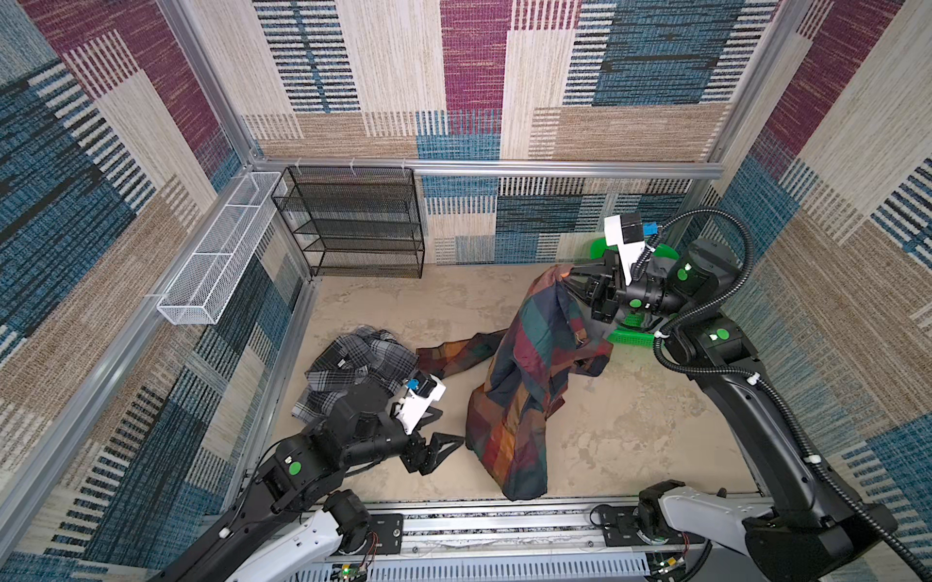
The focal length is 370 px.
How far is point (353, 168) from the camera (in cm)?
93.2
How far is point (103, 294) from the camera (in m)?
0.571
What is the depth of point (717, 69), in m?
0.821
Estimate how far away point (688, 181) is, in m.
1.048
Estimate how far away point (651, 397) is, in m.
0.943
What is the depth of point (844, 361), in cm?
65.4
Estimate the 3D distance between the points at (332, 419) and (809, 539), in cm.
55.0
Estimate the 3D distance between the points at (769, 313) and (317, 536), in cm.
101.5
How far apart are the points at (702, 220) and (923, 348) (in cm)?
59.6
